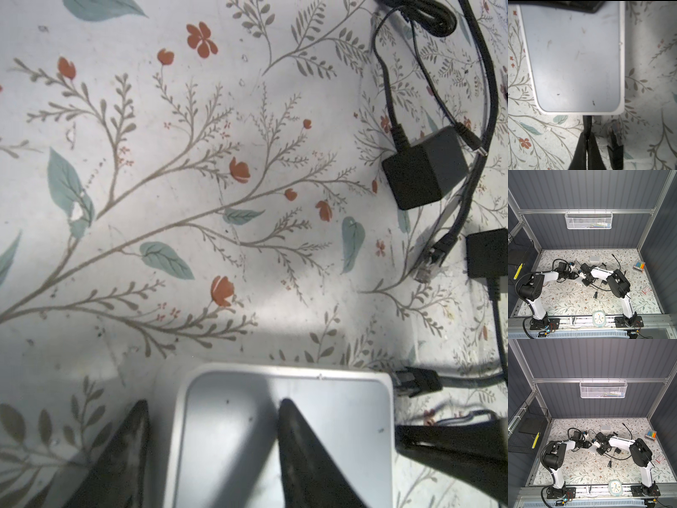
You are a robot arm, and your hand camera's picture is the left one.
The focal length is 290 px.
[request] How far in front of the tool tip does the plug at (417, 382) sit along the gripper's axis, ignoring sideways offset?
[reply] 45 mm
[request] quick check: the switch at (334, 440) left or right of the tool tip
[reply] Right
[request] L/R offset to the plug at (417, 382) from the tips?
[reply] Right 111 mm
